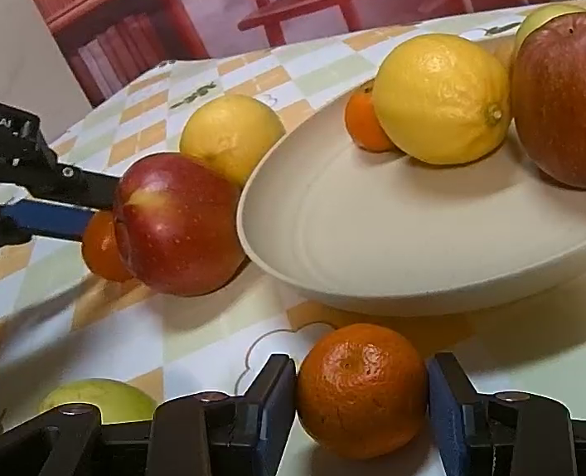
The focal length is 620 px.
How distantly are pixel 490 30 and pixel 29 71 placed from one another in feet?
3.610

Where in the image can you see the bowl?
(474, 259)

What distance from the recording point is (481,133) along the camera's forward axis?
0.750 feet

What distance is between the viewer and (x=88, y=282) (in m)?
0.336

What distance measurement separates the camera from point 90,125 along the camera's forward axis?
25.23 inches

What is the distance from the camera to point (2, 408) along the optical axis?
268 millimetres

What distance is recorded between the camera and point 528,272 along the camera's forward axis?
157 millimetres

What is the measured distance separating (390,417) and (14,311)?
289 mm

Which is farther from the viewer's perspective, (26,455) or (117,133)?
(117,133)

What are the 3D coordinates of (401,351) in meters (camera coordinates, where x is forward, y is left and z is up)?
(0.136, -0.024, -0.025)

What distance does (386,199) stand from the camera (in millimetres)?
265

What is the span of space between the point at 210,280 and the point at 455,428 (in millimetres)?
169

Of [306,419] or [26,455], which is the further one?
[306,419]

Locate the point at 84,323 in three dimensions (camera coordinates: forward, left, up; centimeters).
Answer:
(30.0, 10.6, -4.3)

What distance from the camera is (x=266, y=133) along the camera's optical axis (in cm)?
30.1

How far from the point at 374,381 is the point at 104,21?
90.6 centimetres

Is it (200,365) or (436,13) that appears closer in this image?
(200,365)

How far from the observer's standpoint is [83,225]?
1.011 ft
